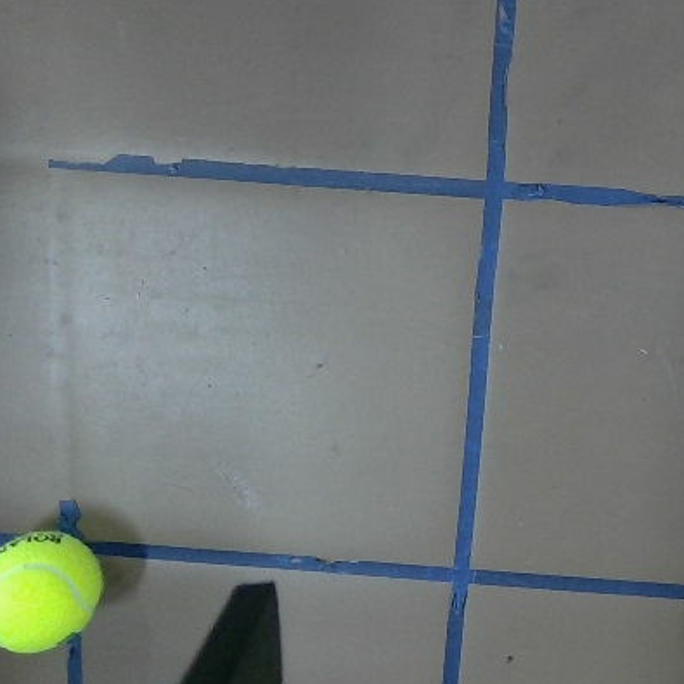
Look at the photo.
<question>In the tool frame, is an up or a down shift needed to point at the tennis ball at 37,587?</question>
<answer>Down</answer>
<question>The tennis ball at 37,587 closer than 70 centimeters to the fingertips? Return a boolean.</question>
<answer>True</answer>
